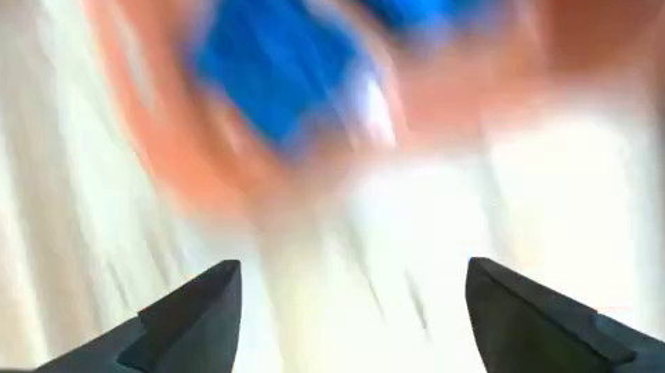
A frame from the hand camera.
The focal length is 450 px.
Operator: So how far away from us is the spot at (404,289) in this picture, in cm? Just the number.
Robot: 24.6
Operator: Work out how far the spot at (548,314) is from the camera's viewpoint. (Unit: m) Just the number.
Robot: 0.077
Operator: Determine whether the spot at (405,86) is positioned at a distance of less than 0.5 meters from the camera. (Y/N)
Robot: Y.
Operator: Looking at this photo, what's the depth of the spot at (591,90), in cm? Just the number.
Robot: 24.8
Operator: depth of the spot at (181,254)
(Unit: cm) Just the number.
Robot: 23.9
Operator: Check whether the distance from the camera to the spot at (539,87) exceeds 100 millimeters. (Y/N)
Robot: Y.
